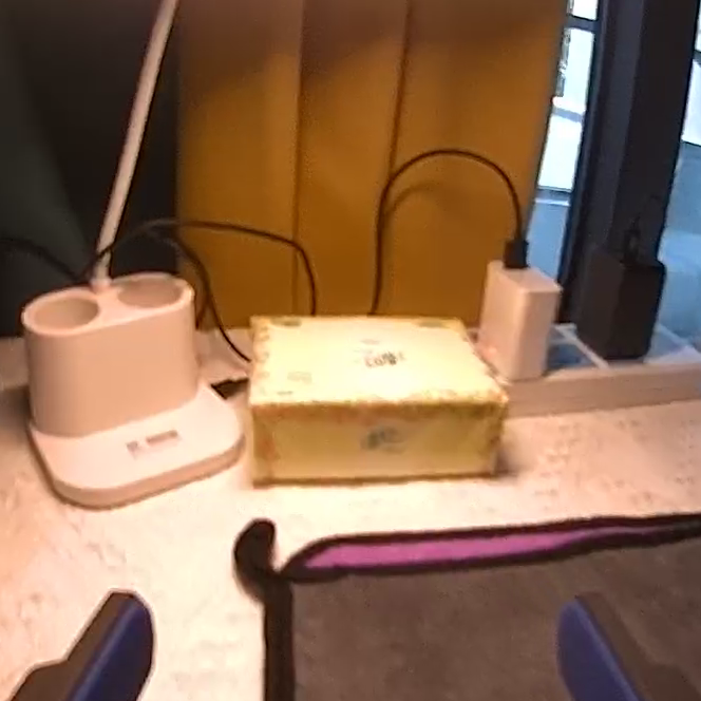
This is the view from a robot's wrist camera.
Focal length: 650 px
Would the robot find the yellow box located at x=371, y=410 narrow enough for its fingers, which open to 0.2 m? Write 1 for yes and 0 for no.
1
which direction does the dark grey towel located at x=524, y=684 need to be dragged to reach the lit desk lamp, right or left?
left
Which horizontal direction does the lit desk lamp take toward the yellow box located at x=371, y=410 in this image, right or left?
right
